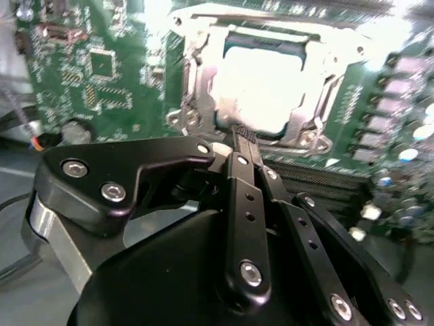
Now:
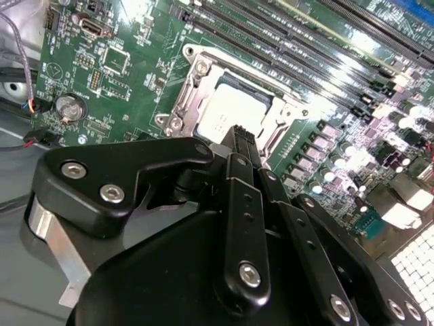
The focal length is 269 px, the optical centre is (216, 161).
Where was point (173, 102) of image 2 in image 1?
[180, 92]
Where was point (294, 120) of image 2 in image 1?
[348, 66]
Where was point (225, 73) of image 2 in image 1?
[230, 32]
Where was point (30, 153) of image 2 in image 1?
hidden
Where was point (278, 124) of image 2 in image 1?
[325, 79]
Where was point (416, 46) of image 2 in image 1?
out of view
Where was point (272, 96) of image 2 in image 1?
[305, 43]
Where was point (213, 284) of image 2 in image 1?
on the gripper
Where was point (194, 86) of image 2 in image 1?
[198, 64]
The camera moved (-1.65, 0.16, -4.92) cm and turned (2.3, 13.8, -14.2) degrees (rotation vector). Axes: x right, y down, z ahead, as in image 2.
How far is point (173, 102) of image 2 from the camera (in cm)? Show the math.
Match in image 1: (180, 92)
Lens distortion: small
With the camera's turn undone = (180, 92) rotated by (-2.3, -13.8, 14.2) degrees = (130, 85)
Disparity in x = 130 - 173 = -43 px
Pixels from centre = 130 - 216 = -86 px
Depth = (focal length * move right - pixels from centre * move ahead) / disparity = (269 * (-1.65) - (-86) * (-4.92)) / (-43) = (-443.85 - 423.12) / (-43) = -866.97 / (-43) = 20.2 cm
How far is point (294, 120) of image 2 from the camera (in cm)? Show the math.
Match in image 1: (348, 66)
Lens distortion: small
With the camera's turn undone = (348, 66) rotated by (-2.3, -13.8, 14.2) degrees = (290, 110)
Disparity in y = 110 - 120 = -10 px
Pixels from centre = 110 - 161 = -51 px
Depth = (focal length * move down - pixels from centre * move ahead) / disparity = (269 * 0.16 - (-51) * (-4.92)) / (-10) = (43.04 - 250.92) / (-10) = -207.88 / (-10) = 20.8 cm
